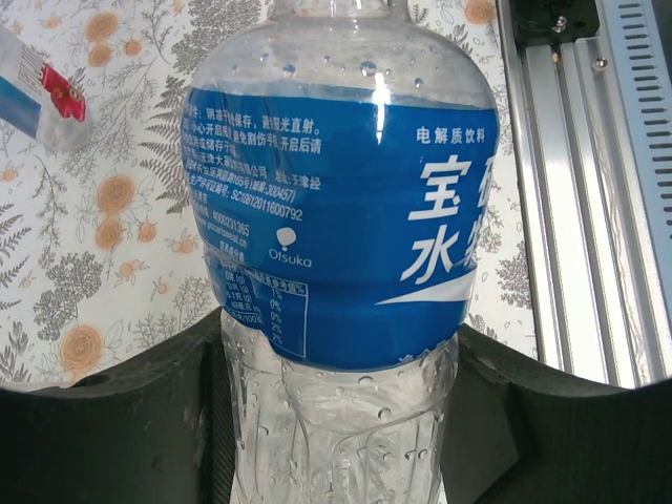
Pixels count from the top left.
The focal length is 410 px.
distance from camera to pixel [441, 217] in meters?
0.063
distance from camera to pixel [53, 156] in meters?
0.422
distance from camera to pixel [353, 410] in meters?
0.076
distance from camera to pixel [469, 460] in meters?
0.087
distance from camera to pixel [583, 284] in meters?
0.314
distance from camera to pixel [37, 270] in meters?
0.387
Can you tell how far pixel [425, 458] is from the camera in meters?
0.088
I'm wondering how far pixel [53, 156] is from pixel [583, 284]. (in meters)
0.510
